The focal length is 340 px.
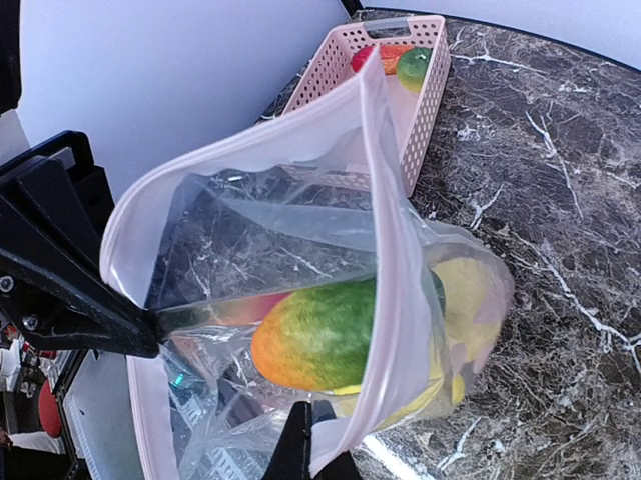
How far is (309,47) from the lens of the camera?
2.276 feet

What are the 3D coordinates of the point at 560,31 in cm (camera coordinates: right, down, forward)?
(40.5, -34.1, 38.3)

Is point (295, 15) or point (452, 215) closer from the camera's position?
point (452, 215)

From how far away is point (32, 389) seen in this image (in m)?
2.293

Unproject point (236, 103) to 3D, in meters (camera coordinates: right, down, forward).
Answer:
(-0.154, -0.284, 0.660)

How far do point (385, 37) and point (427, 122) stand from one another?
0.201 meters

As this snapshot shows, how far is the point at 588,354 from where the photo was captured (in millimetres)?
254

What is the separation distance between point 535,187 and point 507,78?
7.48 inches

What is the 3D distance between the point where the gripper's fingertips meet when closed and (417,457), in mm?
295

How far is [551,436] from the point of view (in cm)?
24.2

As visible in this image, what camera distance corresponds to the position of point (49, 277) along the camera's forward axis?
77mm

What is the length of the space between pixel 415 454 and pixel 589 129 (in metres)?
0.446

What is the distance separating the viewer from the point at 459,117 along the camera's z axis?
43.1cm

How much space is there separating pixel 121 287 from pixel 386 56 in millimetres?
538

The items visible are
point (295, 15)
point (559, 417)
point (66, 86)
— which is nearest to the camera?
point (559, 417)

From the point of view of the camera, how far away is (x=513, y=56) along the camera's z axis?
419mm

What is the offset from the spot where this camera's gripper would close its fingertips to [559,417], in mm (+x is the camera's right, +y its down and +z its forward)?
(244, 123, 152)

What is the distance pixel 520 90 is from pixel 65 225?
1.730 ft

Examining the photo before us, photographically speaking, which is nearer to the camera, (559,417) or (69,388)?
(559,417)

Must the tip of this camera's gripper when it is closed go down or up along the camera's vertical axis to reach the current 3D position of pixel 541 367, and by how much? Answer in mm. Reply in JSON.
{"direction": "down", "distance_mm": 76}

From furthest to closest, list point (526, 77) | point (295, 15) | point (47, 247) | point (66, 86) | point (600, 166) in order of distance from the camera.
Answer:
point (295, 15) > point (66, 86) > point (526, 77) > point (600, 166) > point (47, 247)

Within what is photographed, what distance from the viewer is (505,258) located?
1.108ft

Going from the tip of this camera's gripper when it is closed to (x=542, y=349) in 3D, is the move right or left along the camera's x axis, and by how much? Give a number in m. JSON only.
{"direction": "right", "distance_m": 0.234}

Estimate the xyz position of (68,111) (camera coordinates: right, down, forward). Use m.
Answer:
(-0.414, -0.220, 0.455)

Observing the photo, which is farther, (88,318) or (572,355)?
(572,355)

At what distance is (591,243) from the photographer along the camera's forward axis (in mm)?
289

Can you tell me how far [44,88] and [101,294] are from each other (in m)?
0.566
